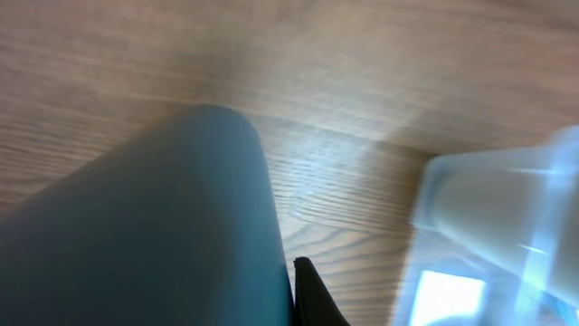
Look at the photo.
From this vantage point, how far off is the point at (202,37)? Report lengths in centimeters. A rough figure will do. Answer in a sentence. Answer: The estimated depth of the point at (202,37) from the camera is 25 cm.
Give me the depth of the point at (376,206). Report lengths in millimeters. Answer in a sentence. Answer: Relative to the camera, the point at (376,206) sits at a depth of 283 mm.
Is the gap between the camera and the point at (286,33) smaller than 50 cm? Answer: Yep
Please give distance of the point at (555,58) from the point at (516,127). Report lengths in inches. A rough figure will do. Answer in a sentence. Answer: The 3D distance between the point at (555,58) and the point at (516,127) comes to 3 in.
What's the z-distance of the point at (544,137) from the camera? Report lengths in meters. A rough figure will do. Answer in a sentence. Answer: From the viewpoint of this photo, the point at (544,137) is 0.31 m away.
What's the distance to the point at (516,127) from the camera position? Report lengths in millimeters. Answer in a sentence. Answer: Looking through the camera, the point at (516,127) is about 304 mm away.
